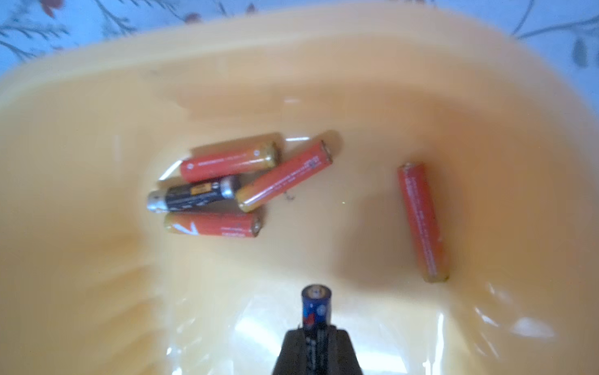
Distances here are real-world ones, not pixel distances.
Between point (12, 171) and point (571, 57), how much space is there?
0.194 m

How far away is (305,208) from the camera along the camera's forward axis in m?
0.122

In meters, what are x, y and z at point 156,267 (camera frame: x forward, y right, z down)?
(0.141, -0.071, 0.037)

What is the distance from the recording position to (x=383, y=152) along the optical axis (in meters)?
0.112

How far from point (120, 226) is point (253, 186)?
64 mm

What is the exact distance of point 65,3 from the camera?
14.8 cm

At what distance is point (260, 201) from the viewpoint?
118mm

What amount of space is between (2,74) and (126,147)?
10.7 cm

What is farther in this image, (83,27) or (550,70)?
(83,27)

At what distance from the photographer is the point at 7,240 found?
0.092 metres

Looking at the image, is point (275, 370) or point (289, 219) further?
point (289, 219)

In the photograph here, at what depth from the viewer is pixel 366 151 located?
11.3 cm

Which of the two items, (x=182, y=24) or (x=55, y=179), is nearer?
(x=55, y=179)

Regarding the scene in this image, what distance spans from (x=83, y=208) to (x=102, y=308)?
0.041m

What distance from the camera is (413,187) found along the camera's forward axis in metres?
0.103

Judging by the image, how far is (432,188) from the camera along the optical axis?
0.354 feet

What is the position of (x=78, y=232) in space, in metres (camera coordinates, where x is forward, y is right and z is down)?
(0.112, -0.086, 0.016)

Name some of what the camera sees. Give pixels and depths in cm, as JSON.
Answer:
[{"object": "lone orange battery", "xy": [421, 224], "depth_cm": 10.3}, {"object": "blue battery", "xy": [316, 305], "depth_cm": 8.7}]
